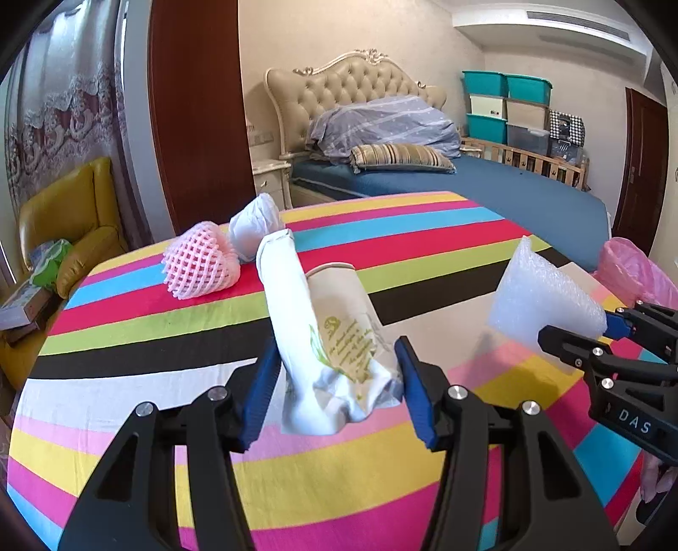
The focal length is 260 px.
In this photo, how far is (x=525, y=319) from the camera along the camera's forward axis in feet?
0.436

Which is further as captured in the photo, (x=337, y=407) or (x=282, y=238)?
(x=282, y=238)

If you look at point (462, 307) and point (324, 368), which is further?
point (462, 307)

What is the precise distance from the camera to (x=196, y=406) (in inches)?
2.53

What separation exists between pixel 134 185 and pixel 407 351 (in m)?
1.752

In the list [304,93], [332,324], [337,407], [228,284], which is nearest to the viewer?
[337,407]

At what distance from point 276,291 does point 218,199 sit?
681mm

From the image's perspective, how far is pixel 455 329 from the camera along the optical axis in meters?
0.198

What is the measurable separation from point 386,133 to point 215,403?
1.817 metres

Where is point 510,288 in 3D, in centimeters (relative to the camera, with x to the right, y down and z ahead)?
(10.5, 0.6, 13.5)

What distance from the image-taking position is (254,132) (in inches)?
63.47

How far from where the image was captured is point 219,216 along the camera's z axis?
2.249ft

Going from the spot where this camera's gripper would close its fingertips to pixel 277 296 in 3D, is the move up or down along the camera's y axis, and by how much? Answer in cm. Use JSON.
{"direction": "up", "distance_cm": 2.7}

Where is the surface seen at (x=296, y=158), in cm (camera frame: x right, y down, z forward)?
(-30.2, -87.8, 175.5)

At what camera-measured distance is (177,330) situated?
21.4cm

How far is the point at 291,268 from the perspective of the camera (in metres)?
0.103

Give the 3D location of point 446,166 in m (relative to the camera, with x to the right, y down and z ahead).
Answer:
(0.575, -0.591, 1.210)

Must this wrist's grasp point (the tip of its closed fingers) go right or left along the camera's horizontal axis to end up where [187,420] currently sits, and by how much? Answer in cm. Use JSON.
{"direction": "left", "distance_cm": 4.3}

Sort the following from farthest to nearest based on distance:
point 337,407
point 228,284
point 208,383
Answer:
point 228,284
point 208,383
point 337,407

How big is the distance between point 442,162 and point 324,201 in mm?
726

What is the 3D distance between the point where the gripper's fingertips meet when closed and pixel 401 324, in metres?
0.094

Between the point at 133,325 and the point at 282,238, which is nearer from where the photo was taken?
the point at 282,238

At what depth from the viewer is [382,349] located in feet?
0.338

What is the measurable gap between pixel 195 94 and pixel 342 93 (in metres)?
1.625

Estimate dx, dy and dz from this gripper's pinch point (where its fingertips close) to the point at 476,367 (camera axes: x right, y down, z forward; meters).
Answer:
(0.101, 0.030, 0.034)

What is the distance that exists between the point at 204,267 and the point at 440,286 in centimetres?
22.9

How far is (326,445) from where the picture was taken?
130 millimetres
